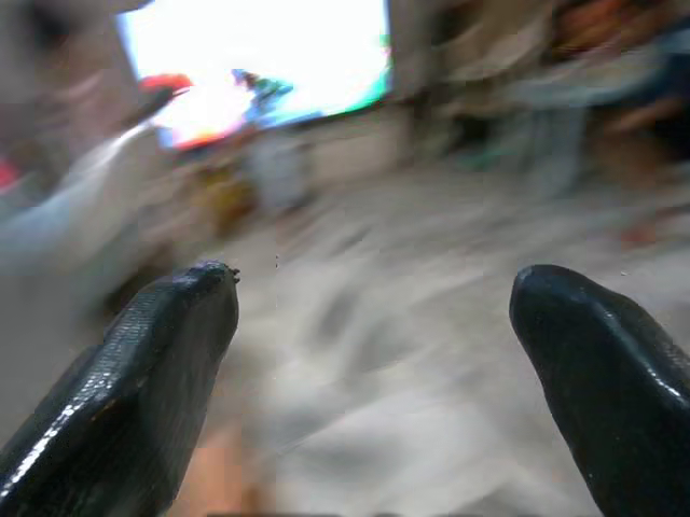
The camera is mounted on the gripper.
> what is distance between point (180, 285) and point (146, 326)
(Unit: cm) No need to be exact. Just the number.
2
> does point (113, 180) sit closer to the lens than point (182, 315) does
Reply YES or NO.
NO
> How far is point (618, 361) from me, looking through this camera? (Unit: cm) No need to be exact. Just the number.
7
> depth from camera for point (146, 326)
(Unit: cm) No need to be exact. Just the number.
7
> Can you measure point (120, 327) to point (591, 350)? (Unit: cm) No need to be exact. Just the number.
8
> Quick one: depth of point (591, 350)? (Unit: cm) No need to be exact. Just the number.
8
> How far apart, point to point, are point (618, 361) and point (113, 180)? (Unit: cm) No need to be exact. Just the number.
110
